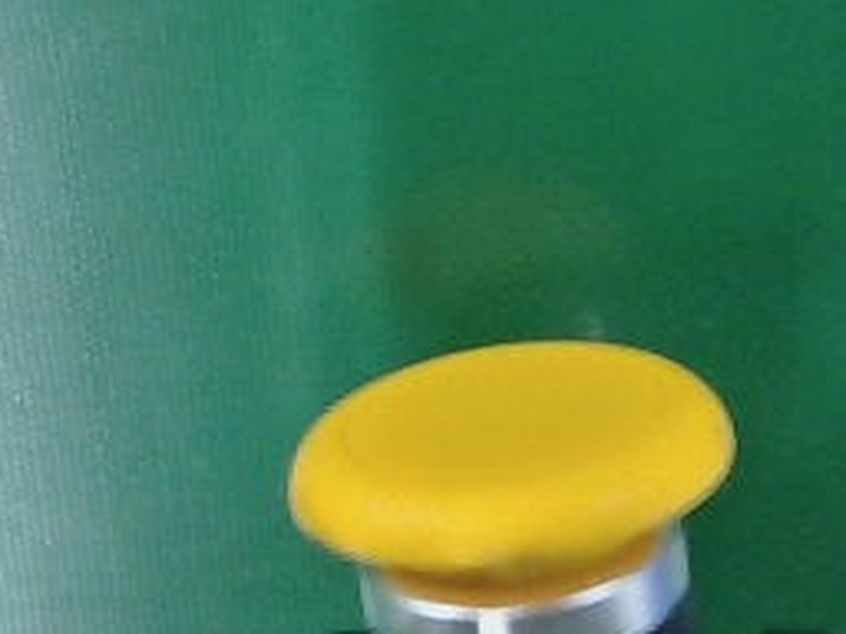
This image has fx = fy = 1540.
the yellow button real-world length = 41 mm.
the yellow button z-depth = 142 mm.
